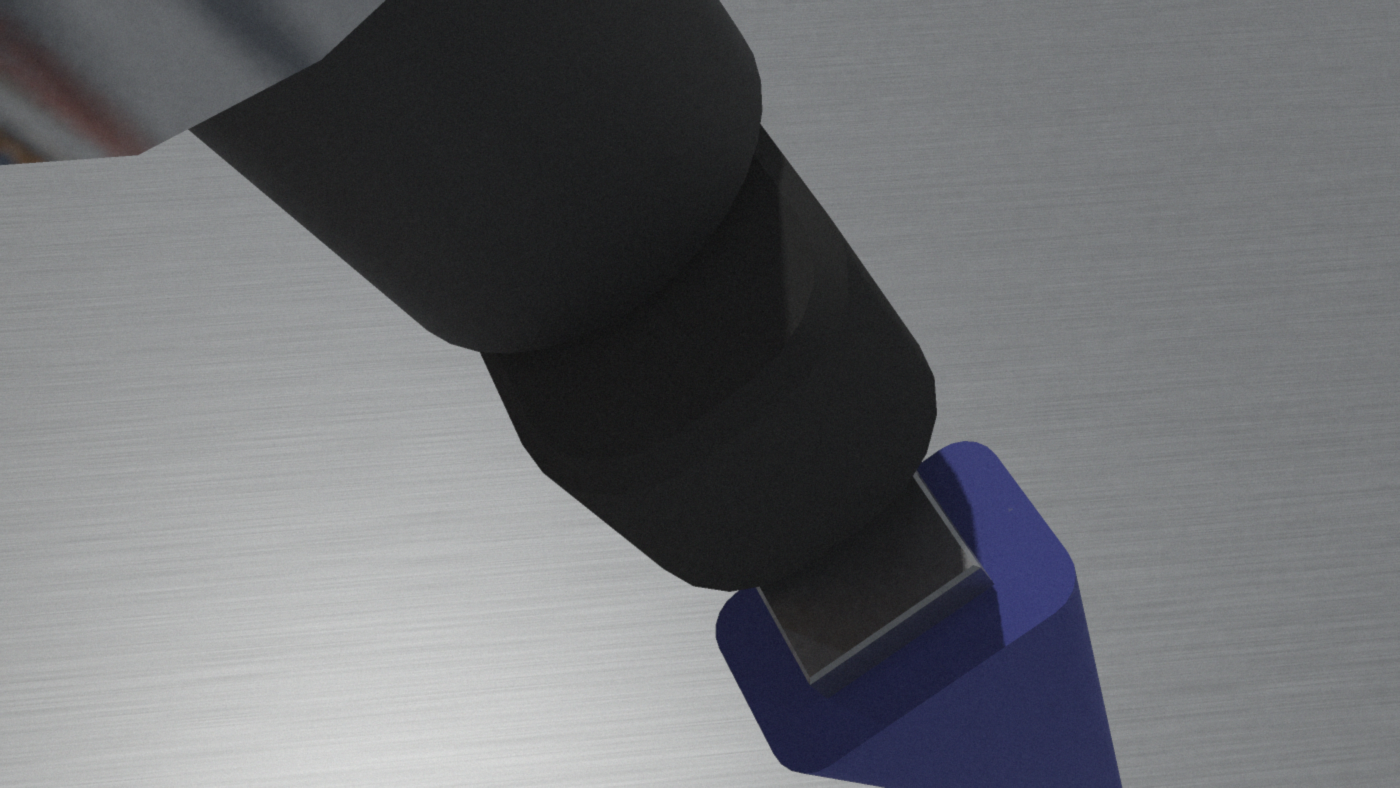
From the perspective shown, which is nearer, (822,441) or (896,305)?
(822,441)

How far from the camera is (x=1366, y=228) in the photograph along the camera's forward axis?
92.0 cm

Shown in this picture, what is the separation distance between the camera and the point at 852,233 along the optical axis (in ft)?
3.044

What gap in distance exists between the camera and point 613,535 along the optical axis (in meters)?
0.707

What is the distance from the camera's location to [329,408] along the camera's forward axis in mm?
792

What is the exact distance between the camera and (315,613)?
0.669 m

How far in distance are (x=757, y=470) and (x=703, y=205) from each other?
27mm

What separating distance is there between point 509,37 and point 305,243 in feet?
2.741

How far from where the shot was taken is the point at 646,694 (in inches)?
24.66

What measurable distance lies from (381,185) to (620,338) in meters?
0.033

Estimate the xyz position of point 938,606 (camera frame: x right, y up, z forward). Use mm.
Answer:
(26, -23, 167)

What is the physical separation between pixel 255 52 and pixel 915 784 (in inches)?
4.99

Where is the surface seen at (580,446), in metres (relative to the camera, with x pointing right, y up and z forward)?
(-0.012, -0.005, 0.155)

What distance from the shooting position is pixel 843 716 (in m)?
0.170

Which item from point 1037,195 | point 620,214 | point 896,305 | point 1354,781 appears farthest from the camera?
point 1037,195

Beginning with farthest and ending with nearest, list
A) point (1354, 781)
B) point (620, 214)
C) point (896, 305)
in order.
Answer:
point (896, 305), point (1354, 781), point (620, 214)

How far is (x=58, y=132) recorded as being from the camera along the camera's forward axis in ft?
0.370

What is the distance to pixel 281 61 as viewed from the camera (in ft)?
0.352

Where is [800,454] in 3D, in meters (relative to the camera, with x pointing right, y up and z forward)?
(0.010, -0.006, 0.156)

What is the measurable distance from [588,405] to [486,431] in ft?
2.048
